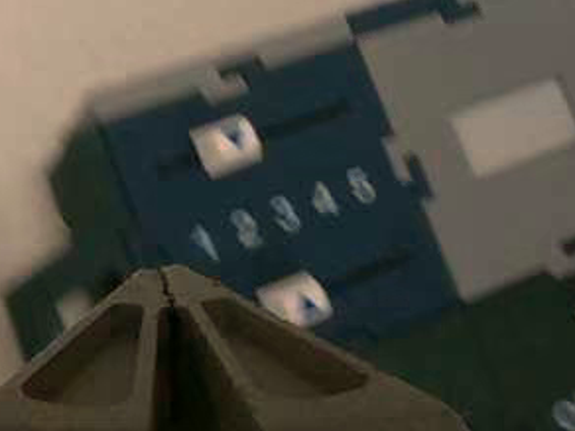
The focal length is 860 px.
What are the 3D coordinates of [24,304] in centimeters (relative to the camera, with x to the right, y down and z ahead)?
(-8.2, 2.8, 25.9)

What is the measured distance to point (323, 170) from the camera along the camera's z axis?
0.991 feet

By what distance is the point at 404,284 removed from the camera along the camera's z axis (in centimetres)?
30.8

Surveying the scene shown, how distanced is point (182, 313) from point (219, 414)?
0.019 metres

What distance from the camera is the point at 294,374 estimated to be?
0.323ft

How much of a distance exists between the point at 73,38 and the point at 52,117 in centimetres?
3.7

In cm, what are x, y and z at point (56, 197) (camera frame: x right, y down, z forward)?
(-9.4, -0.7, 33.9)

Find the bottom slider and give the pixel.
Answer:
(296, 300)

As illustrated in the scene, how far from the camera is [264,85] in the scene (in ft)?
0.977

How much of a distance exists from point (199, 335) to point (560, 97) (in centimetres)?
26.5

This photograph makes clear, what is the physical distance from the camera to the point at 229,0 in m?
0.392

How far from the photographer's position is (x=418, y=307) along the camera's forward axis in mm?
309

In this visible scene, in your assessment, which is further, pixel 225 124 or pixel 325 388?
pixel 225 124

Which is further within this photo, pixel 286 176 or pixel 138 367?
pixel 286 176

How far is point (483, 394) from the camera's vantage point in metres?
0.315

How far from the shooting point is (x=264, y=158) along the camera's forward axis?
29.4cm

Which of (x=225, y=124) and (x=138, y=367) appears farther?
(x=225, y=124)
